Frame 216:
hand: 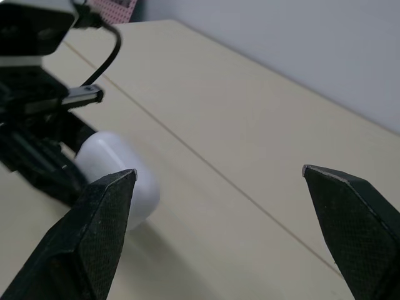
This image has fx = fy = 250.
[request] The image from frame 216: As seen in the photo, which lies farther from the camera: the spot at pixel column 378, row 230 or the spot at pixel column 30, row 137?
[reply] spot at pixel column 30, row 137
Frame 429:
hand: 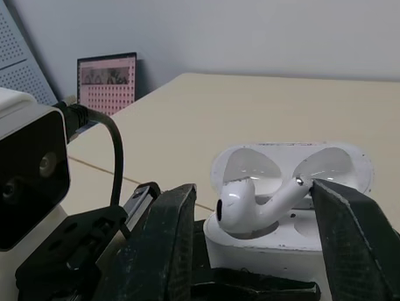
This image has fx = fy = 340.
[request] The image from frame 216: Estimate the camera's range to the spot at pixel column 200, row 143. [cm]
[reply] 36.8
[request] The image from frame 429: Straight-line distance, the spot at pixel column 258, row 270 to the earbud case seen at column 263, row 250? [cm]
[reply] 0.9
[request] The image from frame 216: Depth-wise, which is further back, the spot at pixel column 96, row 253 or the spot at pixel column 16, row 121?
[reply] spot at pixel column 16, row 121
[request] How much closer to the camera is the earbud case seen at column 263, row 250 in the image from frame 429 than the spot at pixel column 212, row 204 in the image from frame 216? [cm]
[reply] 19.4
